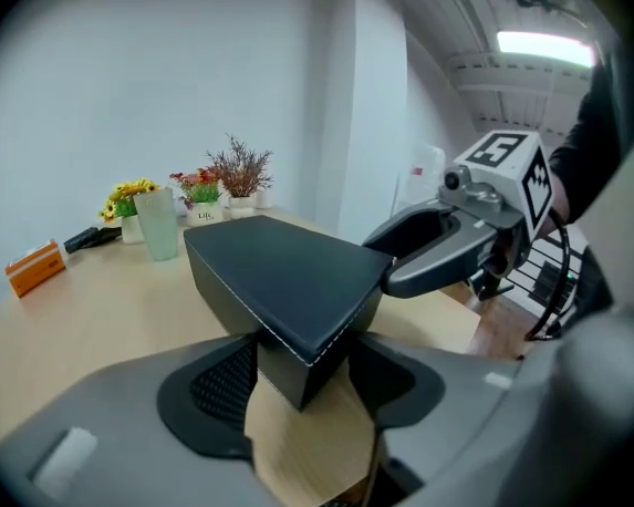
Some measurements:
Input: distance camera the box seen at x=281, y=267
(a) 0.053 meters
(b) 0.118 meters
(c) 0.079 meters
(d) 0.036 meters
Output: b
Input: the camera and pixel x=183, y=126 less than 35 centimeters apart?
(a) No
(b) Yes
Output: a
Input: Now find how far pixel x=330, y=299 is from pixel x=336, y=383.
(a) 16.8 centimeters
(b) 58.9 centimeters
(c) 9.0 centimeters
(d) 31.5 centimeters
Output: c
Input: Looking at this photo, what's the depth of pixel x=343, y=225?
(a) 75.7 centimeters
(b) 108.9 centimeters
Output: b
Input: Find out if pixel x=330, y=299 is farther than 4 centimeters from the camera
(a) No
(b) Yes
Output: b
